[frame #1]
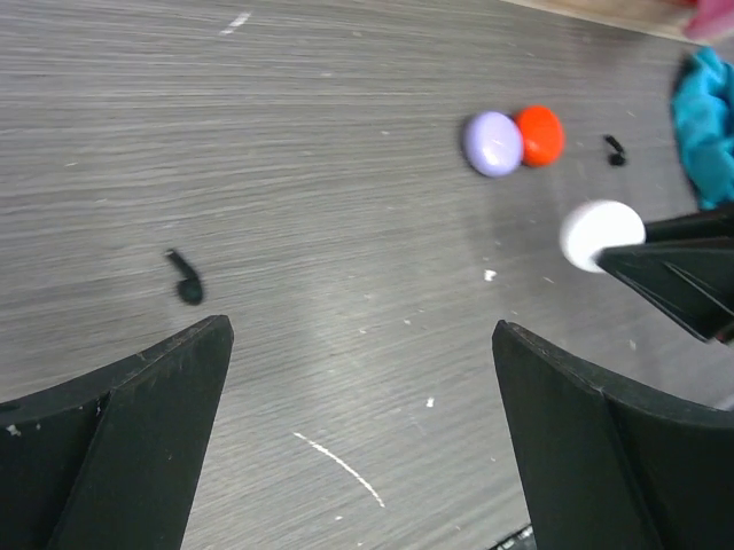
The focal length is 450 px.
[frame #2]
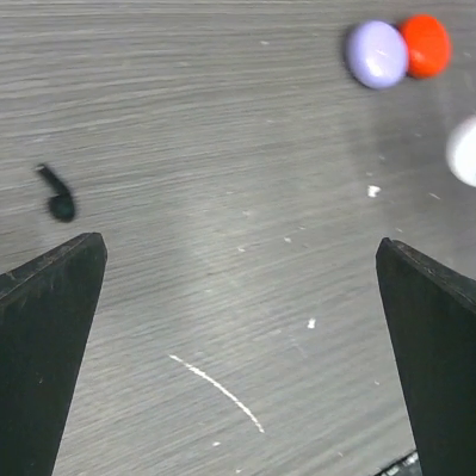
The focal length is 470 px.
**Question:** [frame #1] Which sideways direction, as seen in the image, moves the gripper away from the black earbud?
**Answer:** right

